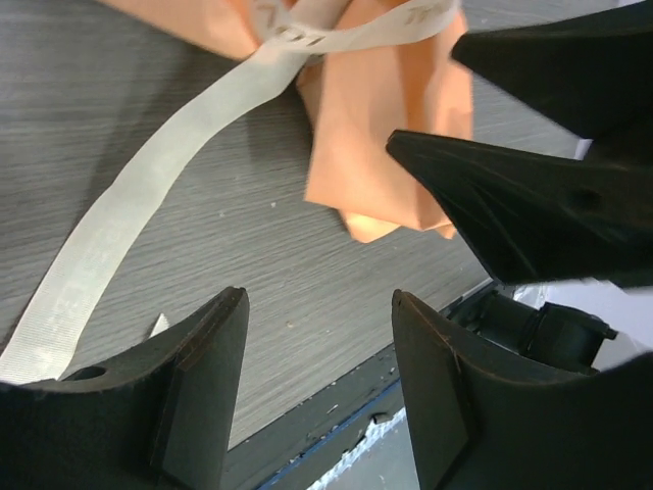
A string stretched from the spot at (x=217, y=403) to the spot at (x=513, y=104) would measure 0.435 m.
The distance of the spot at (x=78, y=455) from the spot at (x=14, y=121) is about 0.139 m.
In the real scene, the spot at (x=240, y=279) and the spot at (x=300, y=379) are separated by 0.116 m, point to point.
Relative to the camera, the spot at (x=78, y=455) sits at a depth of 0.053 m.
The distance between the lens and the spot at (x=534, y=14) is 0.391 m.
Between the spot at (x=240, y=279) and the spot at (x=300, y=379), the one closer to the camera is the spot at (x=240, y=279).
